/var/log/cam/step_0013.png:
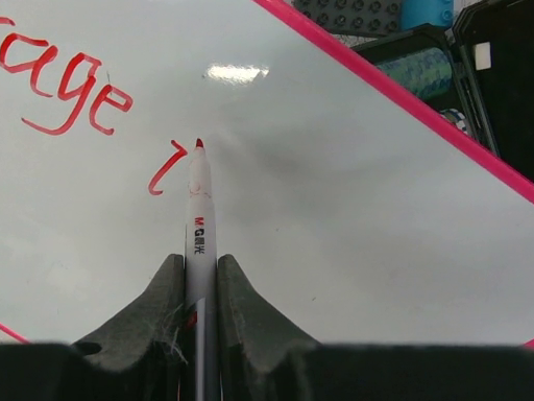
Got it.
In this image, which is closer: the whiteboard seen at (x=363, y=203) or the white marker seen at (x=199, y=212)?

the white marker

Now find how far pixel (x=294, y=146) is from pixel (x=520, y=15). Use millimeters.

290 mm

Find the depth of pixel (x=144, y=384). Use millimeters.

54 mm

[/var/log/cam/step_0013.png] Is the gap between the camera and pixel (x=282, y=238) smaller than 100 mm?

no

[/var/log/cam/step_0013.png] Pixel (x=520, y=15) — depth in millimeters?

385 mm

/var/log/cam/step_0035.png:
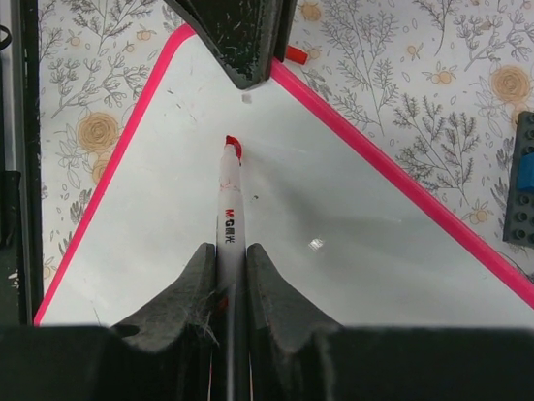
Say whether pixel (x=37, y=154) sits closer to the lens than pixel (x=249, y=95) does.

no

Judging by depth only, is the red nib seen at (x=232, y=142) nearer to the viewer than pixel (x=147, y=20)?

yes

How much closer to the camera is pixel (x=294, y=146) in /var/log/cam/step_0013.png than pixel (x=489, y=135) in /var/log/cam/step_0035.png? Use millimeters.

222 mm

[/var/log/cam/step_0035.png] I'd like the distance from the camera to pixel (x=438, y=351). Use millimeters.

34 mm

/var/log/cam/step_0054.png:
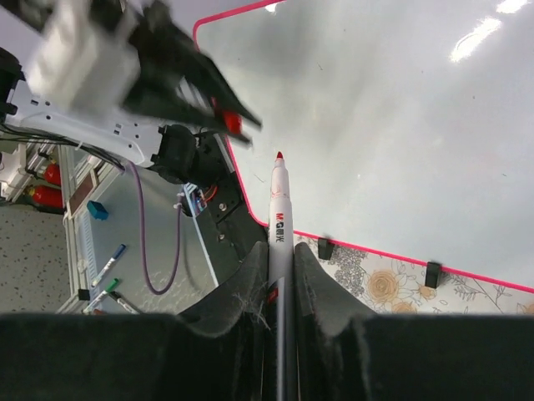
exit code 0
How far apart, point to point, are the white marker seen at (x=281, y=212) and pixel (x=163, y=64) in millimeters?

139 mm

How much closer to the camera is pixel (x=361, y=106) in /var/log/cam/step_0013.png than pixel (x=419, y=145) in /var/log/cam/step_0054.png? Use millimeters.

156 mm

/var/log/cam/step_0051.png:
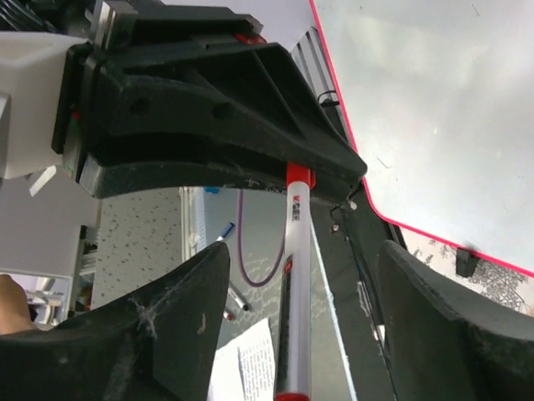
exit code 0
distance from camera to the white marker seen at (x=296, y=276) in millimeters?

134 mm

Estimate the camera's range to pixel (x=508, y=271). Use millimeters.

372 mm

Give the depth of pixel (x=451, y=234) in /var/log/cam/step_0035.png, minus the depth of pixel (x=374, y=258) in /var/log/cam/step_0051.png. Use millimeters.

-359 mm

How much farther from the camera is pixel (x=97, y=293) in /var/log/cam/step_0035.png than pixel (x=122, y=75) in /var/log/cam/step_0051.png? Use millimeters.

131 mm

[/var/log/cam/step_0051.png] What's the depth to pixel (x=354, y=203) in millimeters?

573 mm

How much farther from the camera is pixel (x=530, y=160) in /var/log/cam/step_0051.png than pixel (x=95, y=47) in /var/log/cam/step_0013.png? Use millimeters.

93 mm

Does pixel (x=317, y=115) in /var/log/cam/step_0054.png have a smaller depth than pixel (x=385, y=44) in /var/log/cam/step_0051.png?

no

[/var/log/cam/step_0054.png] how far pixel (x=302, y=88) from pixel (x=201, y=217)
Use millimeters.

381 mm

